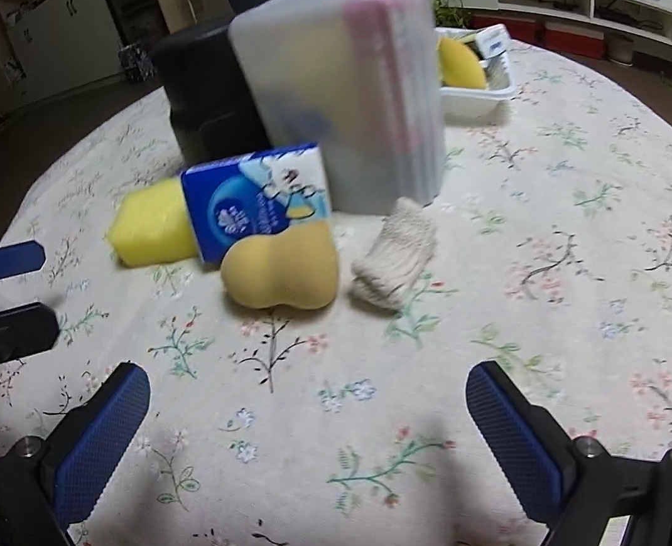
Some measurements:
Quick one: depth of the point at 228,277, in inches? 6.8 inches
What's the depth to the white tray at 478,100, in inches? 10.1 inches
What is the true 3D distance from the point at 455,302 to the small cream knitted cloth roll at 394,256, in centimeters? 3.6 centimeters
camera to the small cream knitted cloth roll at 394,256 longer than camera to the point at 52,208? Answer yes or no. no
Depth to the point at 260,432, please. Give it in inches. 5.7 inches
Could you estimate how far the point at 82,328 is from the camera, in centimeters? 19.1 centimeters
